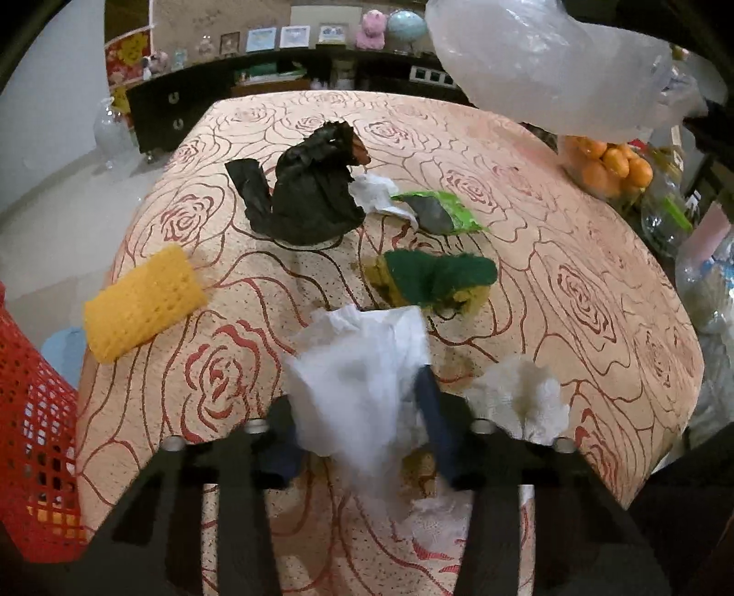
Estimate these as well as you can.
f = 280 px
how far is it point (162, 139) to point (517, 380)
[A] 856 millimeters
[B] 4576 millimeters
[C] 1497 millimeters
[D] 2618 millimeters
C
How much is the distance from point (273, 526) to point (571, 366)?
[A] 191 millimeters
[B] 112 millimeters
A
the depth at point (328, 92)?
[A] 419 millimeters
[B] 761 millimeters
A
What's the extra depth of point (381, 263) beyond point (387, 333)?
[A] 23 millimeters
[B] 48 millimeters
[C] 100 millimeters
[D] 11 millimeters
B
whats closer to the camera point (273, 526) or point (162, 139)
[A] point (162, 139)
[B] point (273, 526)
B
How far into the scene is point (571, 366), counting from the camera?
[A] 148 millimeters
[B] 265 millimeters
A
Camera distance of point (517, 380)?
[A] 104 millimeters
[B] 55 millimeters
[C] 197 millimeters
A
